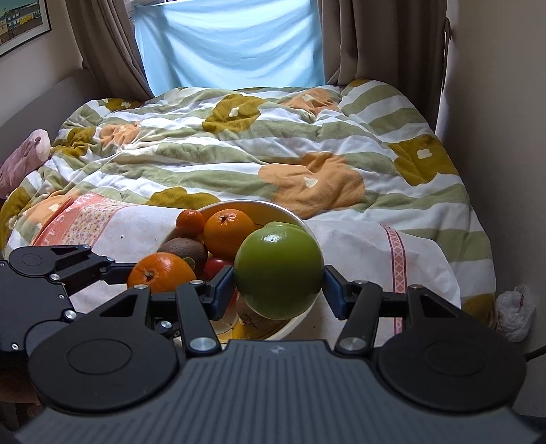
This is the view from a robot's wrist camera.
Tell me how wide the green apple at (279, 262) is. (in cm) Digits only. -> 4.7
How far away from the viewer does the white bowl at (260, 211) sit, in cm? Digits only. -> 32.9
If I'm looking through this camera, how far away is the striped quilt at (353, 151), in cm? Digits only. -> 70.6
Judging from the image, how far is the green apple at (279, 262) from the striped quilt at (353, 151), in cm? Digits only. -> 65.4
